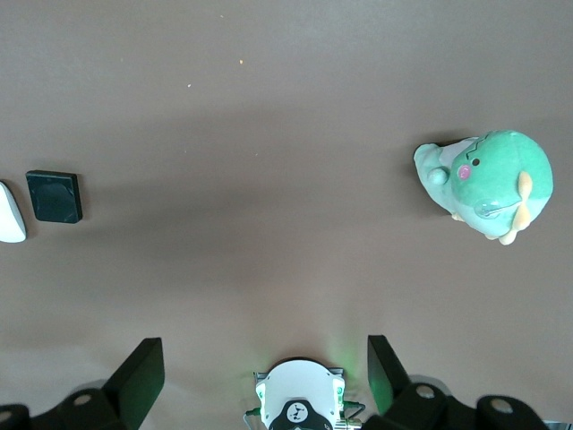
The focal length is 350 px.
Input: Where does the plush dinosaur at pixel (x=490, y=179) sit laterally compared with the fingertips? Round it.
Output: Laterally, the plush dinosaur at pixel (x=490, y=179) lies away from the gripper tips by 23cm to the right.
Input: How far ahead, along the approach direction, is the plush dinosaur at pixel (x=490, y=179) from the gripper fingers? Round it.
Output: Looking down the gripper's axis, the fingertips are behind the plush dinosaur at pixel (x=490, y=179) by 22cm.
Input: Give the up/down error between the gripper's forward axis and the plush dinosaur at pixel (x=490, y=179), measured in the wrist camera view. Round it.
Output: The vertical component of the plush dinosaur at pixel (x=490, y=179)'s offset from the gripper axis, in the wrist image, is 7cm up.
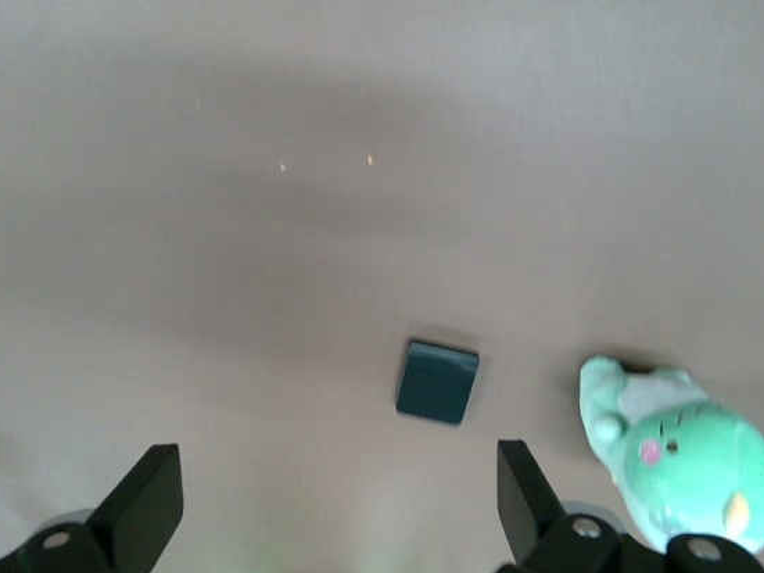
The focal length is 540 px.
Input: Where does the plush dinosaur at pixel (x=693, y=469) sit laterally compared with the fingertips? Round it.
Output: Laterally, the plush dinosaur at pixel (x=693, y=469) lies away from the gripper tips by 23cm to the right.
Input: How far ahead, along the approach direction, is the plush dinosaur at pixel (x=693, y=469) from the gripper fingers? Round it.
Output: Looking down the gripper's axis, the fingertips are behind the plush dinosaur at pixel (x=693, y=469) by 19cm.
Input: Give the up/down error between the gripper's forward axis and the plush dinosaur at pixel (x=693, y=469), measured in the wrist camera view. Round it.
Output: The vertical component of the plush dinosaur at pixel (x=693, y=469)'s offset from the gripper axis, in the wrist image, is 11cm down.
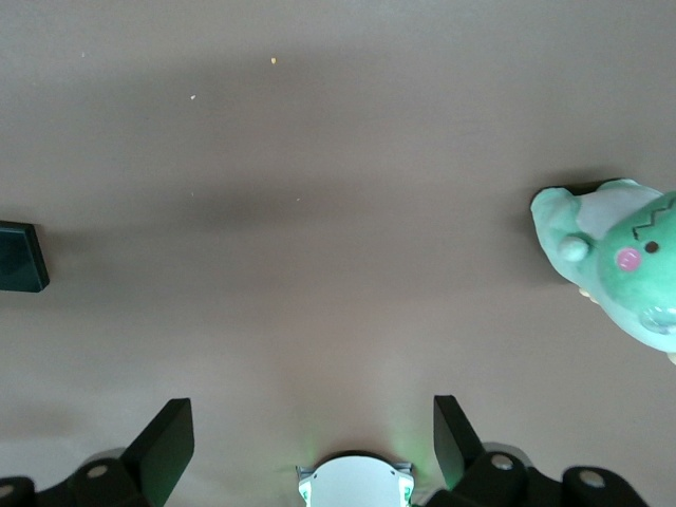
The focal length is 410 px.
Input: Where does the plush dinosaur at pixel (x=606, y=238) sit laterally compared with the fingertips? Round it.
Output: Laterally, the plush dinosaur at pixel (x=606, y=238) lies away from the gripper tips by 22cm to the right.
Input: How far ahead, along the approach direction, is the plush dinosaur at pixel (x=606, y=238) from the gripper fingers? Round it.
Output: Looking down the gripper's axis, the fingertips are behind the plush dinosaur at pixel (x=606, y=238) by 16cm.
Input: Give the up/down error between the gripper's forward axis and the plush dinosaur at pixel (x=606, y=238), measured in the wrist camera view. Round it.
Output: The vertical component of the plush dinosaur at pixel (x=606, y=238)'s offset from the gripper axis, in the wrist image, is 6cm up.
